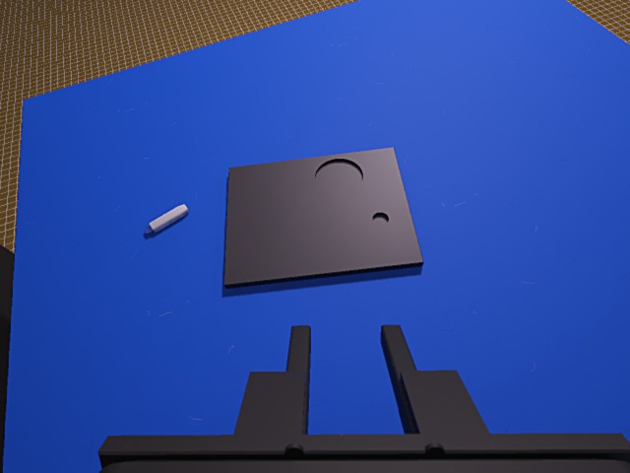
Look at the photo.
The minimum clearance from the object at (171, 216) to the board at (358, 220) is 0.041 m.
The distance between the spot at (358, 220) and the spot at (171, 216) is 0.184 m.
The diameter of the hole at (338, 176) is 0.049 m.
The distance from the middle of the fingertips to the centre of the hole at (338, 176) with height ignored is 0.206 m.
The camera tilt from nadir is 32°.
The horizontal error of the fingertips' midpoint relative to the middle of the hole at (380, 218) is 0.157 m.
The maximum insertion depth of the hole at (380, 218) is 0.004 m.
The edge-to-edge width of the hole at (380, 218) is 0.015 m.
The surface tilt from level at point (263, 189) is 0°.
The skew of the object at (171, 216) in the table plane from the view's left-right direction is 36°.
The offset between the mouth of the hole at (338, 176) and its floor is 0.003 m.
